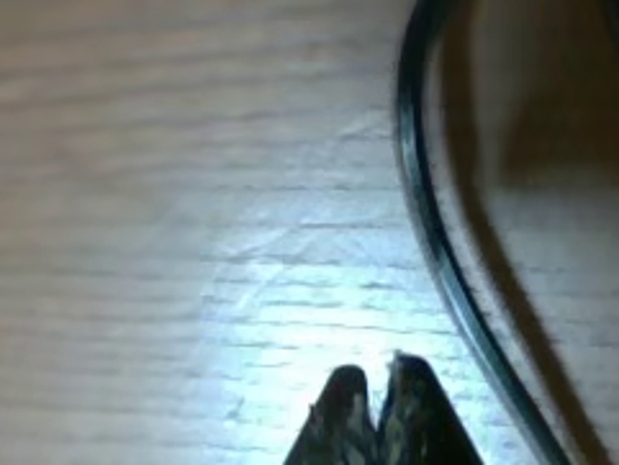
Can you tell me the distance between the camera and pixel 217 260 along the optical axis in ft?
0.47

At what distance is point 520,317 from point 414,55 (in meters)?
0.04

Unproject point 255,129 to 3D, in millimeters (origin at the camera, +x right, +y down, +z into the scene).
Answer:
(-8, -17, 133)

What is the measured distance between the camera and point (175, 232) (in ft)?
0.47

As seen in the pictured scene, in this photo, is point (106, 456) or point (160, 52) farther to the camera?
point (106, 456)

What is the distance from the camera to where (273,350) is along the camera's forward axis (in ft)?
0.47

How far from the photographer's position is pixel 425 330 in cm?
13.6

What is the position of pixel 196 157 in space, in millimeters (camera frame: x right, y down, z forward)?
(-18, -12, 138)

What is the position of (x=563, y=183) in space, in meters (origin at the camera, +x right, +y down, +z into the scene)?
(0.038, -0.007, 0.121)

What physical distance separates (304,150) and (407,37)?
0.080 ft

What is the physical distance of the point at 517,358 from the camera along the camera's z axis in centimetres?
13.2

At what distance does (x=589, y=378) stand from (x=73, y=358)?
91mm

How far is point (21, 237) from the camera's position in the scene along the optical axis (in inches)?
6.01

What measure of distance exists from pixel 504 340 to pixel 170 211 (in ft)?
0.19

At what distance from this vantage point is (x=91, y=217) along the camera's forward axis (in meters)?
0.15

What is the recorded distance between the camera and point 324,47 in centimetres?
12.5

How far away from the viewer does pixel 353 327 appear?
0.456ft

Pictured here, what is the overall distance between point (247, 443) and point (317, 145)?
56mm

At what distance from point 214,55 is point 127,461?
0.08m

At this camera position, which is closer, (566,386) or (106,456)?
(566,386)
